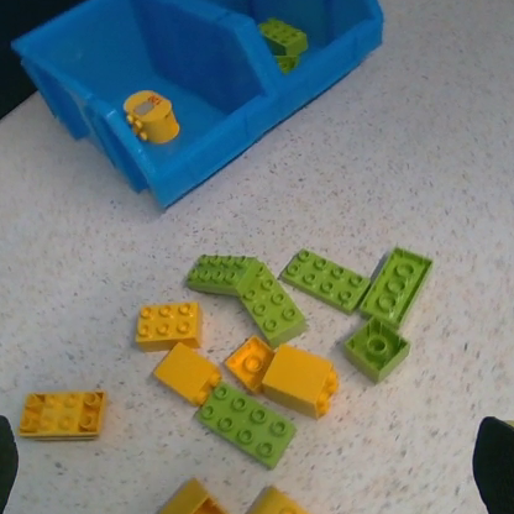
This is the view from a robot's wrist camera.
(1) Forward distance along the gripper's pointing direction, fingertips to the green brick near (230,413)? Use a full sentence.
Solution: Along the gripper's pointing direction, the green brick near (230,413) lies ahead of the fingertips by 7.2 in.
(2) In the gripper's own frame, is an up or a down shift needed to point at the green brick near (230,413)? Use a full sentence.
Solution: In the tool frame, the vertical direction toward the green brick near (230,413) is down.
